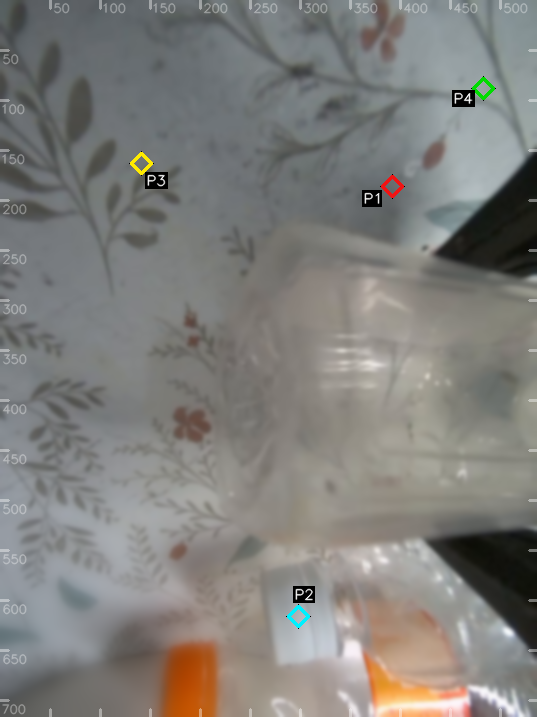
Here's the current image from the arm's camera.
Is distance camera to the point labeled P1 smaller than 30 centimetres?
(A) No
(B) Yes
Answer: B
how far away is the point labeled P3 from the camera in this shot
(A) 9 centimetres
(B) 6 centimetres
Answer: A
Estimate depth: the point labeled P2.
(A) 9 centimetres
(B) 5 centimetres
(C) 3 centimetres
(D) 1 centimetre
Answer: A
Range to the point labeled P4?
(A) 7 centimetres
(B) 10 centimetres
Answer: B
